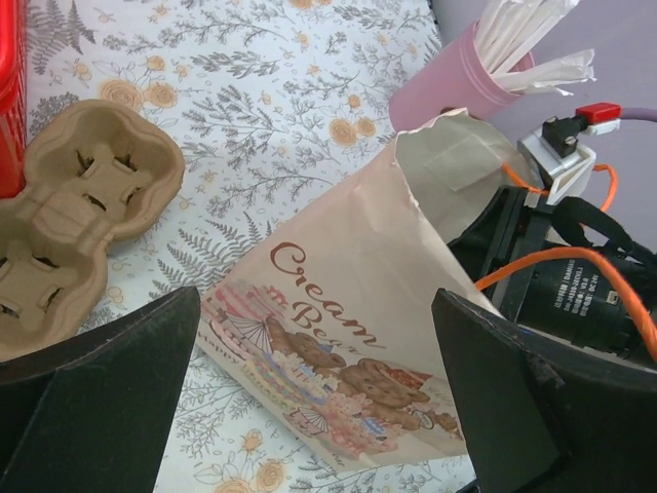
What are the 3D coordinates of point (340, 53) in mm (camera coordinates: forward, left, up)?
(557, -28, 273)

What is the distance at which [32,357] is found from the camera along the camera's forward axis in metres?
0.083

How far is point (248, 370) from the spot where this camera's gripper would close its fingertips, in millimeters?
213

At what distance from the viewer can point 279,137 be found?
1.583 feet

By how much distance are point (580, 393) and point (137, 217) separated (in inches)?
12.99

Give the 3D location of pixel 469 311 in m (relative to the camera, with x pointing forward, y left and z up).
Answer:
(0.117, -0.043, -0.018)

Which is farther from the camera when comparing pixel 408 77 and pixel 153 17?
pixel 408 77

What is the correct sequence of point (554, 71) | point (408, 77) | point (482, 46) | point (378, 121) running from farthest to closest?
1. point (408, 77)
2. point (378, 121)
3. point (482, 46)
4. point (554, 71)

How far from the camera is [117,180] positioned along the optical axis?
364 millimetres

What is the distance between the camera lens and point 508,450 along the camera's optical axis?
0.092 m

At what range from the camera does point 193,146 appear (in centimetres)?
43.2

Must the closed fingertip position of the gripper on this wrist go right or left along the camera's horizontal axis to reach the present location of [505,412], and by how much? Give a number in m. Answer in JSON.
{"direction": "right", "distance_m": 0.045}

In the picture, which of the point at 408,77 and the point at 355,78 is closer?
the point at 355,78

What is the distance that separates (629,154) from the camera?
0.502m

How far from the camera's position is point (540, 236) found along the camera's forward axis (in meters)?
0.231

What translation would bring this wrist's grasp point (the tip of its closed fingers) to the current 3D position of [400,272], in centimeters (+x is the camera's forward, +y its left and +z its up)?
(5.8, -4.3, 0.6)

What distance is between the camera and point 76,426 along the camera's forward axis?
0.248ft

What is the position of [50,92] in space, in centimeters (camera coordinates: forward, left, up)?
(38.1, 25.8, 15.0)

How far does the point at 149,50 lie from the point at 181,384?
1.386ft

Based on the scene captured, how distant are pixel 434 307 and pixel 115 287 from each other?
31.8 cm

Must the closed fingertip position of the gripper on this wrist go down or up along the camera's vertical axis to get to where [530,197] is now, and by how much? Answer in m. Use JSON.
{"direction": "up", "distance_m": 0.049}

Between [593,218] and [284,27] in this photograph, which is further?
[284,27]

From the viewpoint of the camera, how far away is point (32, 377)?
68 millimetres

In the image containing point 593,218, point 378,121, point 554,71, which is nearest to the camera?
point 593,218

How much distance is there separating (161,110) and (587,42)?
1.772ft

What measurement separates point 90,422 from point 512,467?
0.299ft

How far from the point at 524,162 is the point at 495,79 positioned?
0.267 m
